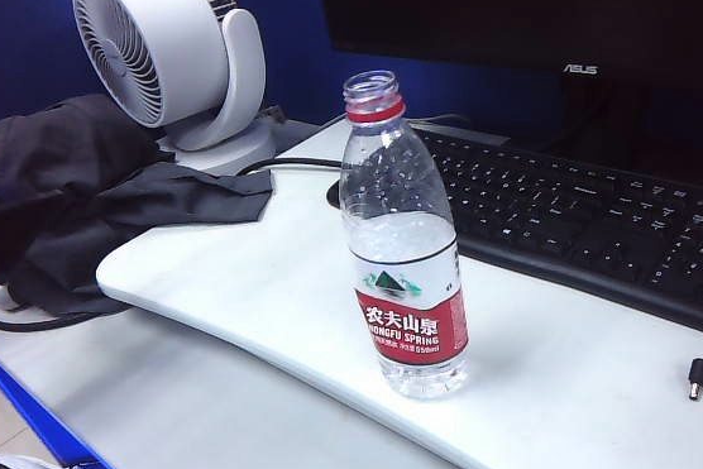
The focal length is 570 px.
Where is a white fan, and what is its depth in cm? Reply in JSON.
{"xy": [175, 51], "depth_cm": 69.9}
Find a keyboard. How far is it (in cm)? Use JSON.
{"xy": [690, 255], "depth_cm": 47.0}
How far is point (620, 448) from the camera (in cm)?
37.0
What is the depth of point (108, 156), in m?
0.685
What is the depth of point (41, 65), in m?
0.783
